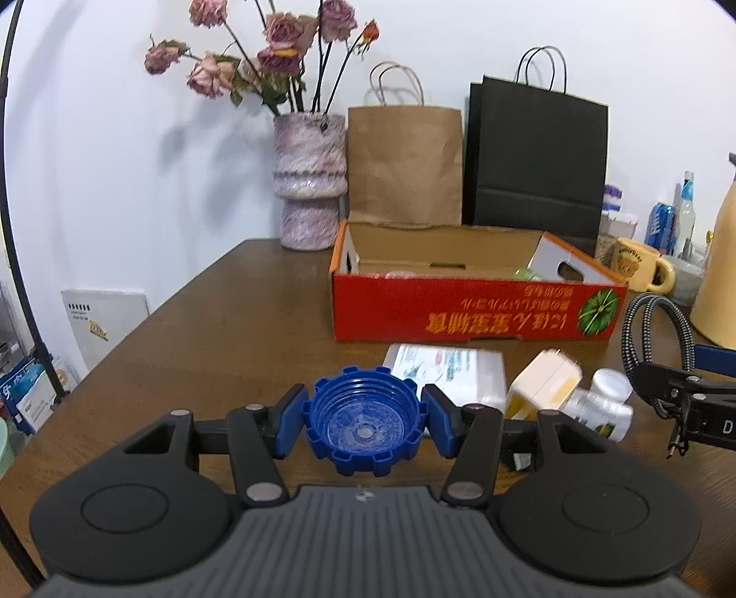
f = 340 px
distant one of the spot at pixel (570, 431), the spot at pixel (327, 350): the spot at pixel (327, 350)
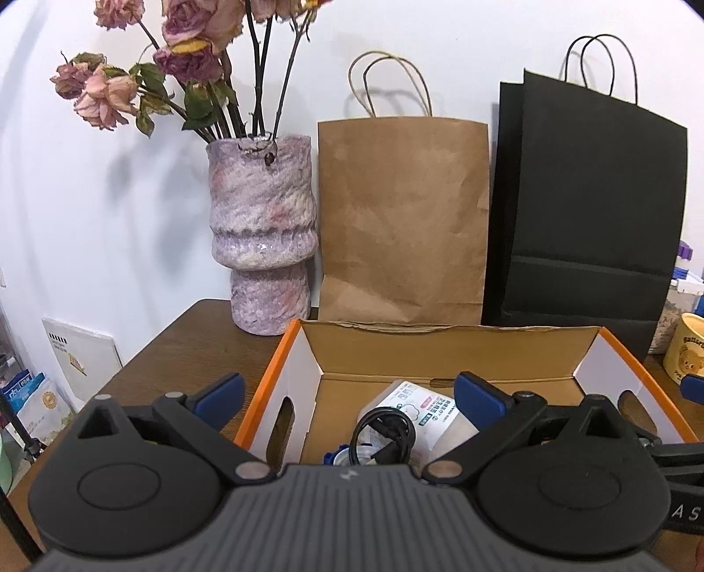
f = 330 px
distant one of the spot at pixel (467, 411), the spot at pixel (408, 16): the spot at pixel (408, 16)
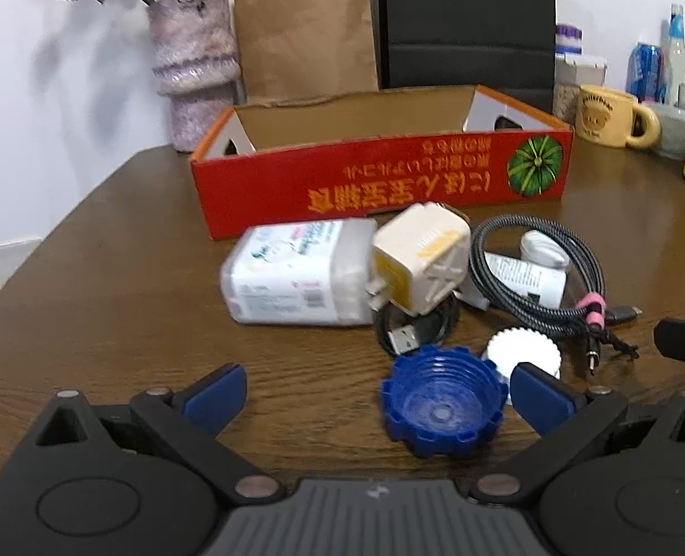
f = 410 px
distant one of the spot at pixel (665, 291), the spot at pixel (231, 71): the spot at pixel (231, 71)
